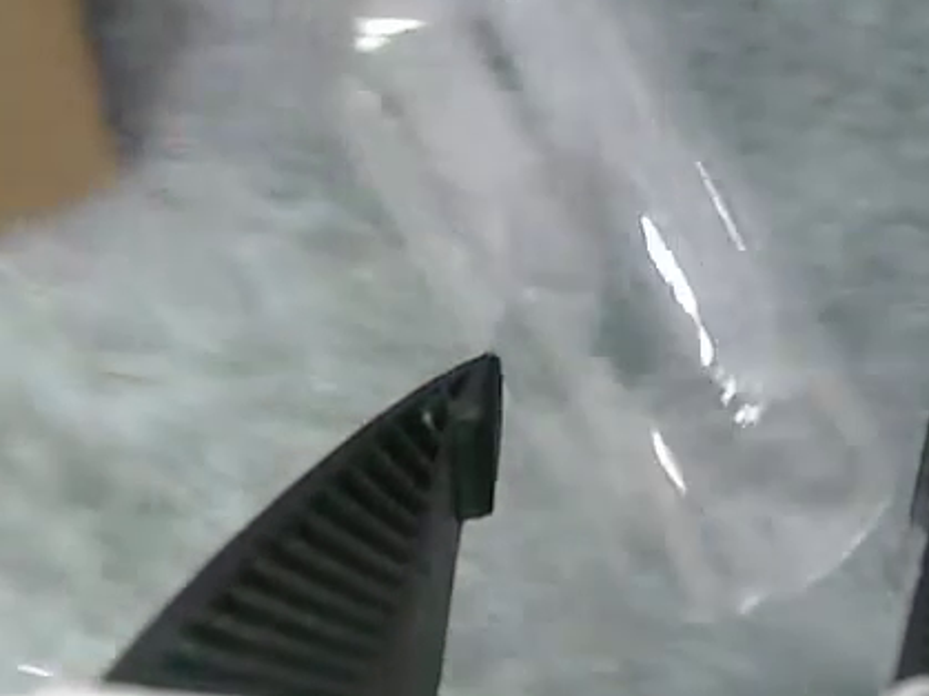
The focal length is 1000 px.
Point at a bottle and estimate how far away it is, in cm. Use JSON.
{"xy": [537, 156], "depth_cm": 14.5}
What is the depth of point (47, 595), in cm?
16.3
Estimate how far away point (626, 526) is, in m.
0.16
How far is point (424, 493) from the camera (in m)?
0.11
